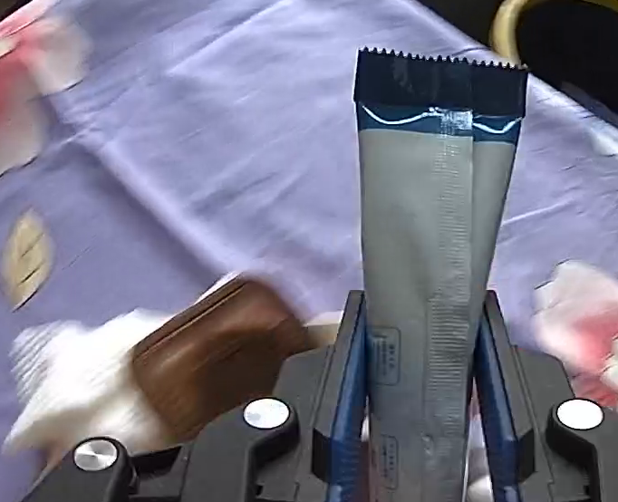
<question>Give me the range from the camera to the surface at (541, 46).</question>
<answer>It's roughly 19.5 in from the lens.</answer>
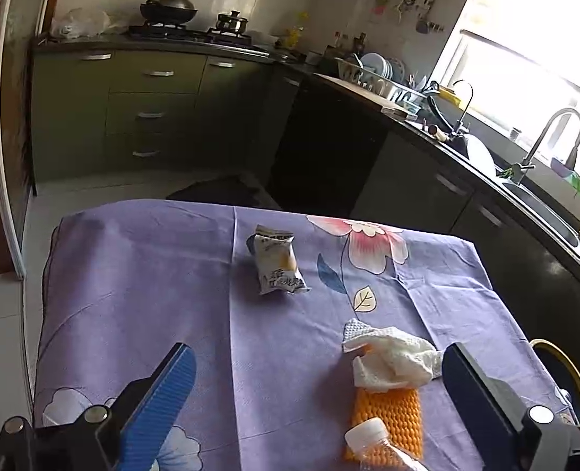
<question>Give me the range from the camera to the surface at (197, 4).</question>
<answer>It's roughly 61.5 in from the lens.</answer>
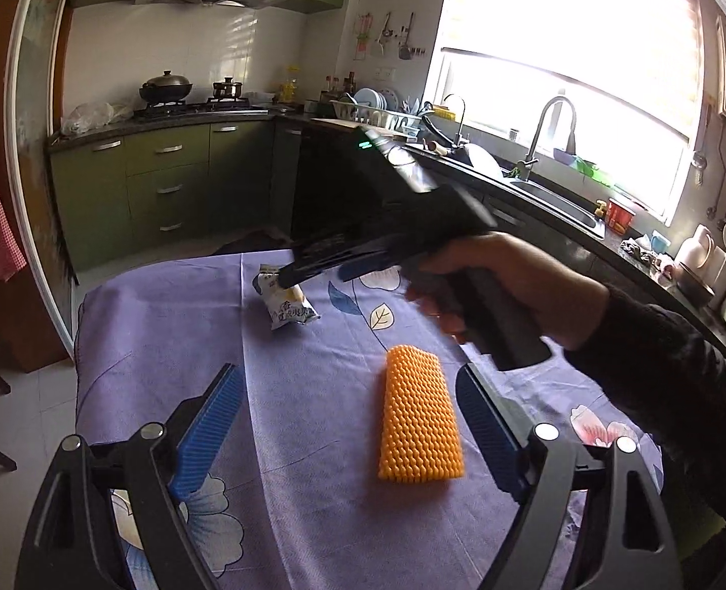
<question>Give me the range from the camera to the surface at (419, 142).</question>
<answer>It's roughly 46.3 in from the lens.</answer>
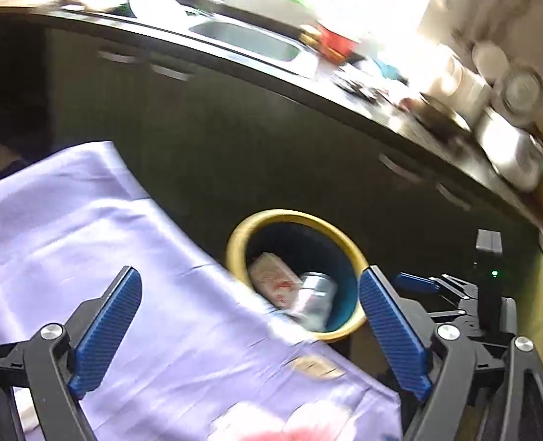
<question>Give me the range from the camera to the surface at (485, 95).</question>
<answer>It's roughly 32.1 in from the lens.</answer>
